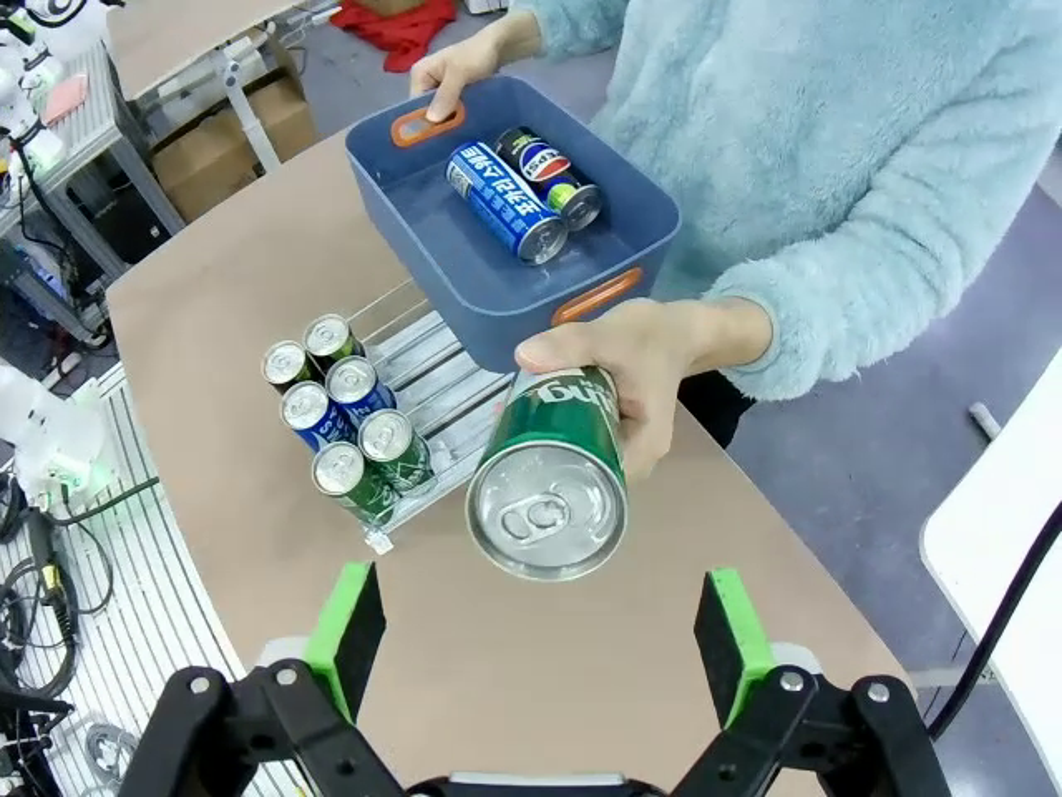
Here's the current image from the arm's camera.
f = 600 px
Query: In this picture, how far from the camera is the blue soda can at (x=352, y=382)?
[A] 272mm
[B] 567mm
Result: B
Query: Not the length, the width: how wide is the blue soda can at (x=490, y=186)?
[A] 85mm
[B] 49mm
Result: B
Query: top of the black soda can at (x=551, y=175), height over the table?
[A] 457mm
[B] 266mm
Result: B
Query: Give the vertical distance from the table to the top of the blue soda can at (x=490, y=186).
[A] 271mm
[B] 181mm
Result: A
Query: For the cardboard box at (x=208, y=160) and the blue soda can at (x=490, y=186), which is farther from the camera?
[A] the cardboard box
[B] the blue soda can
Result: A
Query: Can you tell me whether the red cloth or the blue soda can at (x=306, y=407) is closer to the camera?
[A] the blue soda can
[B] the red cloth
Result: A
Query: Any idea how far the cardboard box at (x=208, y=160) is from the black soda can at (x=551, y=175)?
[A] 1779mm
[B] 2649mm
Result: A
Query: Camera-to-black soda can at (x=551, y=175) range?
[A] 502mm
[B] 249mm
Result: A
